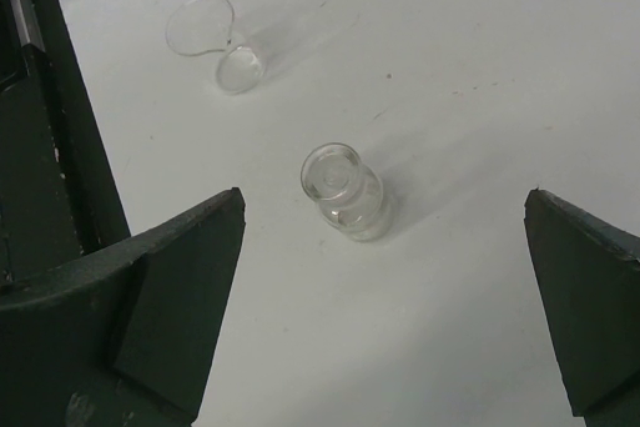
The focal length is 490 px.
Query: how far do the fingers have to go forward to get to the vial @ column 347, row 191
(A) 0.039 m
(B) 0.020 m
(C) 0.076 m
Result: C
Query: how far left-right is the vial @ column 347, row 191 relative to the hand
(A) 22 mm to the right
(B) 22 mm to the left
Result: B
